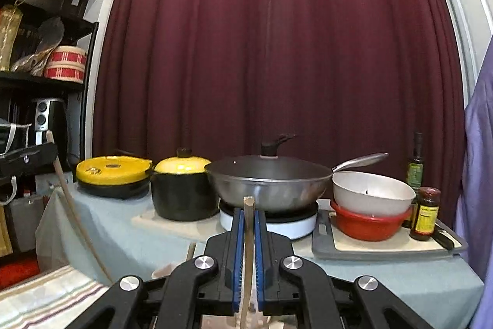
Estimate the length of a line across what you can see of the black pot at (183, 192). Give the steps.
True span ≈ 19.2 cm
Opposite edges: (174, 157), (190, 220)
Apparent span = sqrt((190 - 174)^2 + (220 - 157)^2) = 65 px
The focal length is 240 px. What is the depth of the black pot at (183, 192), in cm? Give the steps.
Distance from the camera = focal length * true span / apparent span = 240 * 19.2 / 65 = 70.9 cm
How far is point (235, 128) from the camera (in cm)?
102.3
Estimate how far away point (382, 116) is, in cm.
82.6
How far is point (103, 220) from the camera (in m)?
0.599
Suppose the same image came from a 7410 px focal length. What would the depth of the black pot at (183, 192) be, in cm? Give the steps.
Distance from the camera = focal length * true span / apparent span = 7410 * 19.2 / 65 = 2188.8 cm
